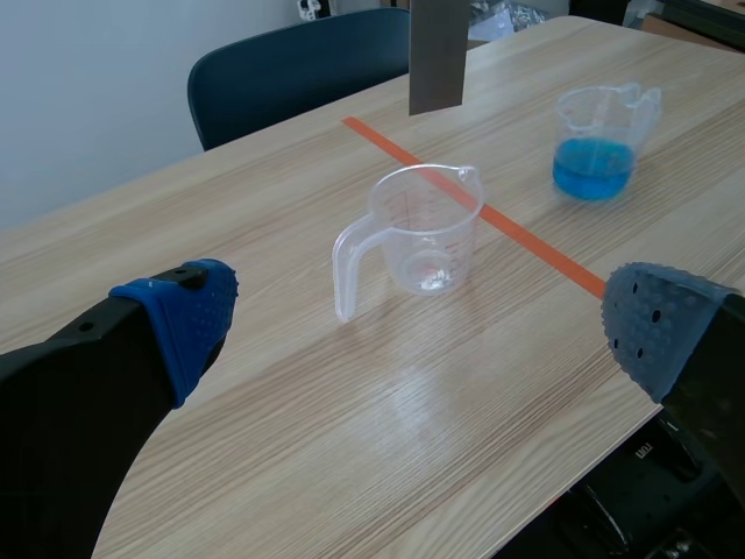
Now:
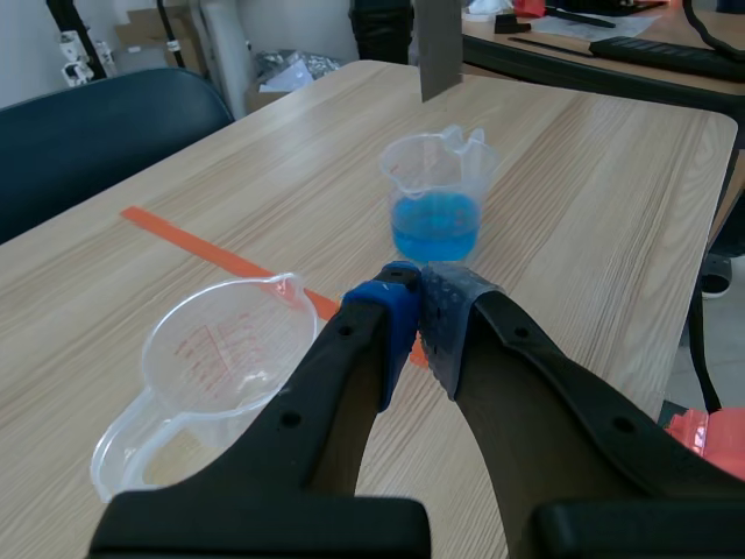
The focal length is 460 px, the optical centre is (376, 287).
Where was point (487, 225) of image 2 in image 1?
[641, 176]
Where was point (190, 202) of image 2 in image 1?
[395, 119]
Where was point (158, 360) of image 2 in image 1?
[377, 201]
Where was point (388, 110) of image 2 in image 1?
[580, 65]
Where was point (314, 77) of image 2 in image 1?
[516, 28]
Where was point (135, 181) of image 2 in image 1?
[356, 97]
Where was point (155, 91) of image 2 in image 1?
[382, 27]
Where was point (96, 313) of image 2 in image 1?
[321, 184]
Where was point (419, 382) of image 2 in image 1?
[544, 273]
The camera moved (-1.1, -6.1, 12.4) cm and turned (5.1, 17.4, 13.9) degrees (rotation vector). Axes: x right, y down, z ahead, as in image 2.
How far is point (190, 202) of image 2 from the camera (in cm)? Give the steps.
Match in image 1: (395, 119)
Lens distortion: small
Without the rotation = (395, 119) rotated by (-5.1, -17.4, -13.9) degrees = (218, 175)
Shift in x = 218 - 190 = 28 px
Pixels from centre = 218 - 376 = -158 px
Depth = (focal length × move right - pixels from centre × move ahead) / shift = (460 × (-1.1) - (-158) × 12.4) / 28 = (-506 - (-1959.2)) / 28 = 1453.2 / 28 = 51.9 cm
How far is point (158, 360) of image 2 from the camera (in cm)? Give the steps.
Match in image 1: (377, 201)
Lens distortion: small
Without the rotation = (377, 201) rotated by (-5.1, -17.4, -13.9) degrees = (218, 259)
Shift in y = 259 - 360 = -101 px
Pixels from centre = 259 - 287 = -28 px
Depth = (focal length × move down - pixels from centre × move ahead) / shift = (460 × (-6.1) - (-28) × 12.4) / (-101) = (-2806 - (-347.2)) / (-101) = -2458.8 / (-101) = 24.3 cm
